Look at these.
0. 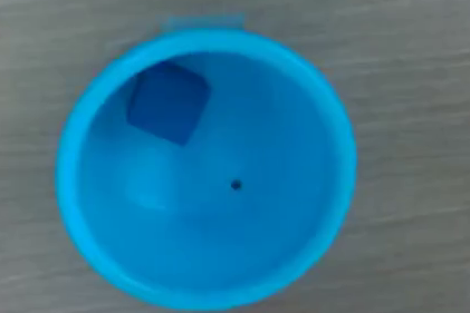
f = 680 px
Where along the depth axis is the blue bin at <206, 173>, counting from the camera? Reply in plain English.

Roughly 0.302 metres from the viewpoint.

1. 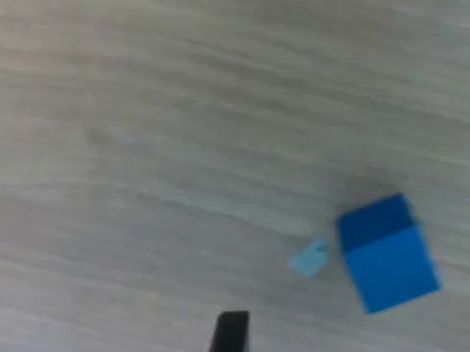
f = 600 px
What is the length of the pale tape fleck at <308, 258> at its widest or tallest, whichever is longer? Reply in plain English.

0.015 metres end to end.

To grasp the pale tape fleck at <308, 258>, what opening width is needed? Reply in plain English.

About 0.010 metres.

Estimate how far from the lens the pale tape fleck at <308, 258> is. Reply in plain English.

Depth: 0.220 metres.

